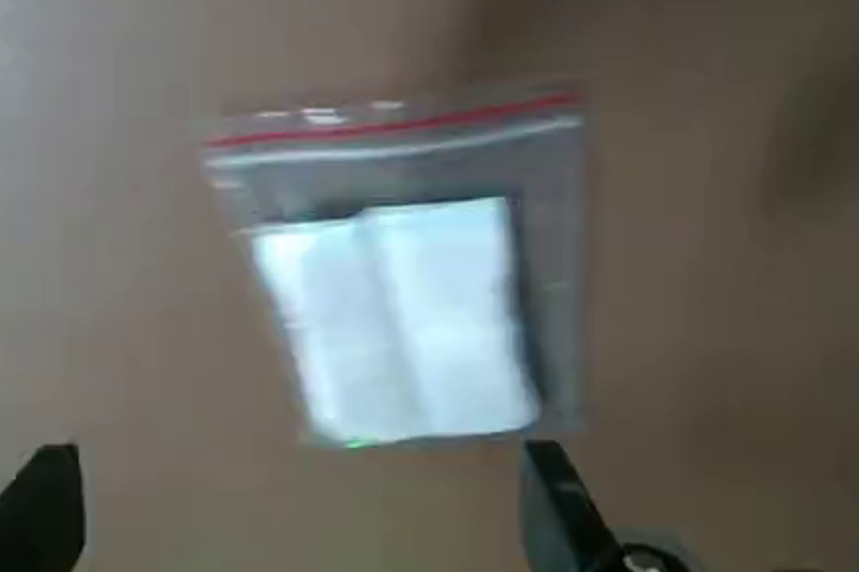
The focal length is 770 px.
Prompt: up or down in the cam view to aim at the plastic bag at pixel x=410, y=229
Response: Up.

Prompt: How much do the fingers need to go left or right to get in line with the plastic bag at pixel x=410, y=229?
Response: Estimate: 2.5 cm to the right.

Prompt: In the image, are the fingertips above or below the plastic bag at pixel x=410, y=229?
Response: The fingertips appear below the plastic bag at pixel x=410, y=229 in the image.

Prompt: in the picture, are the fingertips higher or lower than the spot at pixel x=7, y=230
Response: The fingertips are lower in the picture.

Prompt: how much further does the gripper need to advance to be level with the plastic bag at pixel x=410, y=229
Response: I'd say 5.2 cm.

